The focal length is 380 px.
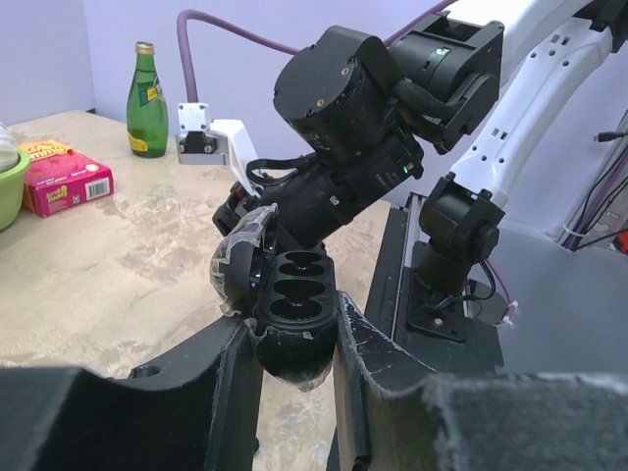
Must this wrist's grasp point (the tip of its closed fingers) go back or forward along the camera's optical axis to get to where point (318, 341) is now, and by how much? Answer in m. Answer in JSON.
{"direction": "back", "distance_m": 0.044}

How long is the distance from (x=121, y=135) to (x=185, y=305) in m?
0.499

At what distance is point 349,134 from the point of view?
0.748 feet

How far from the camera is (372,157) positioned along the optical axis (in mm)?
261

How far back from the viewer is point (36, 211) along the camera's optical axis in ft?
1.589

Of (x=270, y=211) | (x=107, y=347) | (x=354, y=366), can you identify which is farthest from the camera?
(x=107, y=347)

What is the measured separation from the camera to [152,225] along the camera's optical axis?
521 mm

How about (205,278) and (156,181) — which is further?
(156,181)

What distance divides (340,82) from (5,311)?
0.378 meters

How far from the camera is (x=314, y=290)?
0.427 ft

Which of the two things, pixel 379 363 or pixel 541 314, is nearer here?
pixel 379 363

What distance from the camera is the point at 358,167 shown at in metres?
0.264

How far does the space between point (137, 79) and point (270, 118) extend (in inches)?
9.64

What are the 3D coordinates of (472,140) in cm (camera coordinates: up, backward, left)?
(17.6, -68.8, -27.5)

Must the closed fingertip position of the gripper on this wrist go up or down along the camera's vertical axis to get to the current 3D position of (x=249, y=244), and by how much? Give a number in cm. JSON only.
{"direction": "up", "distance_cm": 2.3}

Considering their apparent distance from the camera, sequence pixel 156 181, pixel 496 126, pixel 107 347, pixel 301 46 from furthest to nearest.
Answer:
pixel 301 46 → pixel 156 181 → pixel 496 126 → pixel 107 347

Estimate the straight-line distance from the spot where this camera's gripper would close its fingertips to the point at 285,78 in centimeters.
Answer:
14.8

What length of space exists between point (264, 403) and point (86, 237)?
0.313m

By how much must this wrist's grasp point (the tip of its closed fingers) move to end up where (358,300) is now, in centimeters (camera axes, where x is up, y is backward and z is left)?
(-5.3, -32.9, -5.6)

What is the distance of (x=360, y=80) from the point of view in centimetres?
21.4

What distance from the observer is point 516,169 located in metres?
0.413

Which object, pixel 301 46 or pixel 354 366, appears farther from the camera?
pixel 301 46

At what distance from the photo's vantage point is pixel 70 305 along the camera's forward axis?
38.0cm

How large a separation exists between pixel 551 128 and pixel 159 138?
682 millimetres

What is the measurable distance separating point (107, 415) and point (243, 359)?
0.177 feet

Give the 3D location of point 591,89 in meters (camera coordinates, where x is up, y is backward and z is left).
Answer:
(0.236, -0.601, -0.431)

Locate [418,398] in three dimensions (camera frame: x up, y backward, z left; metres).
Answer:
(-0.015, -0.036, -0.009)
